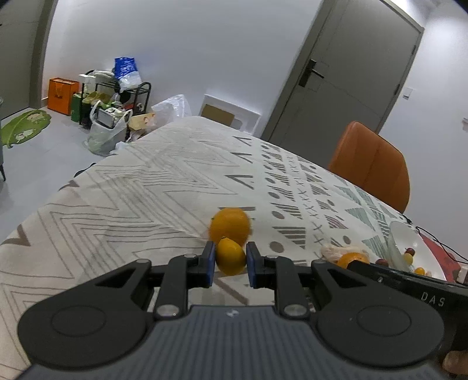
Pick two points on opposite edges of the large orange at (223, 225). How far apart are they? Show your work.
Real size ≈ 3.6 cm
Edges: (210, 224), (249, 228)
Size in the image = √((249 - 210)² + (228 - 224)²) = 39 px
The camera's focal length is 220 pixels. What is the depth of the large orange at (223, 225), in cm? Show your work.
Distance from the camera = focal length × real size / size in the image = 220 × 3.6 / 39 = 20.3 cm
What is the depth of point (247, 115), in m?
1.601
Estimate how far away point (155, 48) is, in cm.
139.2
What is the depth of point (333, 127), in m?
1.551
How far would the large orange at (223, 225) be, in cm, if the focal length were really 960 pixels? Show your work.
Distance from the camera = focal length × real size / size in the image = 960 × 3.6 / 39 = 88.6 cm
